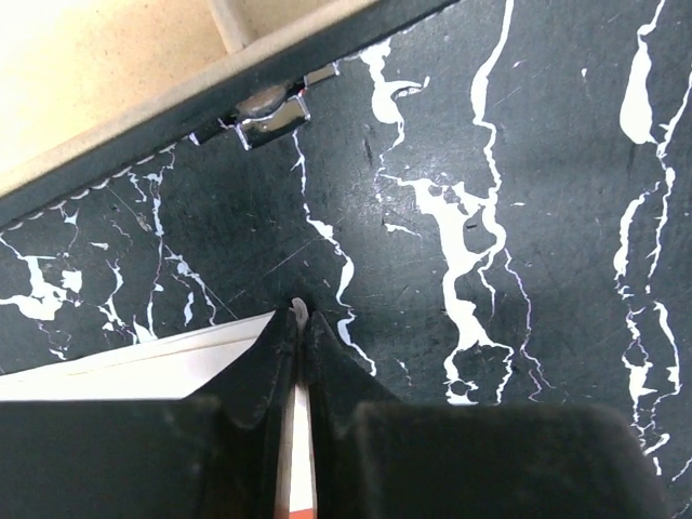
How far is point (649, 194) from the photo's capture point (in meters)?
0.146

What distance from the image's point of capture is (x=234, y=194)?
0.427 ft

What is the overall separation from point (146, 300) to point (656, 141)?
15.7 centimetres

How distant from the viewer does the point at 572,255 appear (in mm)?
152

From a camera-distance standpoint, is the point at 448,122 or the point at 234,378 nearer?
the point at 234,378

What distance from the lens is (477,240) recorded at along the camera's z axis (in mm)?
146

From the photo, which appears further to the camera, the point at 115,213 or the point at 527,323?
the point at 527,323

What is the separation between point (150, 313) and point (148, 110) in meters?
0.085

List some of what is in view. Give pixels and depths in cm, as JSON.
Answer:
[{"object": "box", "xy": [74, 184], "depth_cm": 7.7}, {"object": "metal latch", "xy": [275, 108], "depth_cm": 7.7}]

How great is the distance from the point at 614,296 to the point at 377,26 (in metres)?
0.130

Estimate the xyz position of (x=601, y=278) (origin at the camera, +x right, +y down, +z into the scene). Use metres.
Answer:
(0.082, 0.006, 0.156)

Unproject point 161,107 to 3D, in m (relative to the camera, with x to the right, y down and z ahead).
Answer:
(-0.030, -0.025, 0.074)

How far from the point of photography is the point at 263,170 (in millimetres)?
129

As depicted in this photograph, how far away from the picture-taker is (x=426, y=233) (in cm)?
14.2

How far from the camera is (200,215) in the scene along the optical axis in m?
0.132

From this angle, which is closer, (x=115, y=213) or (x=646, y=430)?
(x=115, y=213)

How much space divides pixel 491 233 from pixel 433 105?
4.3 cm

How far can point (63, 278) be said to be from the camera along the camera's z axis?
13.4 centimetres
